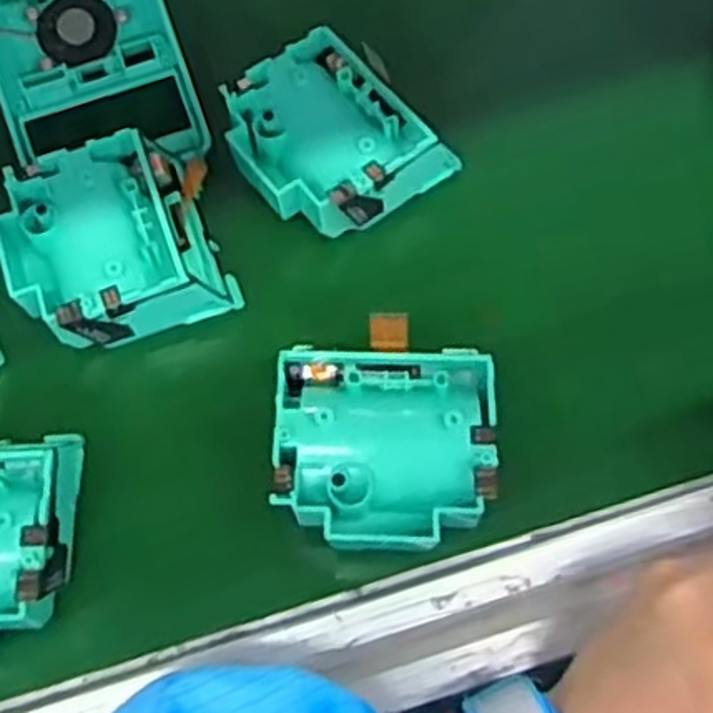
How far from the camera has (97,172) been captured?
1.226ft

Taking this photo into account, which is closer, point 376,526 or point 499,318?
point 376,526

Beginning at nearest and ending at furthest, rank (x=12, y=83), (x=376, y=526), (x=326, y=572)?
1. (x=376, y=526)
2. (x=326, y=572)
3. (x=12, y=83)

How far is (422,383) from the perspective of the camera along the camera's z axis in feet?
1.11

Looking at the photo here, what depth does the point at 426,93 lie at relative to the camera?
1.442 feet

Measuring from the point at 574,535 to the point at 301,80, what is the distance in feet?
0.67

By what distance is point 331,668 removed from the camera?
13.32 inches

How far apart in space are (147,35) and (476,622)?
278 millimetres

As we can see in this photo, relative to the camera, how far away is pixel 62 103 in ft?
1.35

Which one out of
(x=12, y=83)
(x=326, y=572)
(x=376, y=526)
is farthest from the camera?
(x=12, y=83)

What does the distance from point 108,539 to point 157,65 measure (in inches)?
7.95

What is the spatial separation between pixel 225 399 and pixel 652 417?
0.16 metres

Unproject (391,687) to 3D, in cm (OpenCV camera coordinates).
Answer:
(1.1, 11.0, 33.9)

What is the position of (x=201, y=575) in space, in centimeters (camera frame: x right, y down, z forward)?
(-5.7, 7.9, 36.3)

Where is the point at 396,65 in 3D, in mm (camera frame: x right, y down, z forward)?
(18, -133, 439)

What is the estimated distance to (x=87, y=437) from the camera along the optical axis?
368 millimetres

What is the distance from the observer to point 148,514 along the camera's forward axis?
1.178 feet

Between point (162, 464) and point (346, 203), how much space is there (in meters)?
0.12

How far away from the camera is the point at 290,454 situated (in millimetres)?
328

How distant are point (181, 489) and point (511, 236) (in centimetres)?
17.3

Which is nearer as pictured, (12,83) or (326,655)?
(326,655)

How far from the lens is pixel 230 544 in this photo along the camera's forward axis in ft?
1.20

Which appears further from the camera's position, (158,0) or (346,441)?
(158,0)
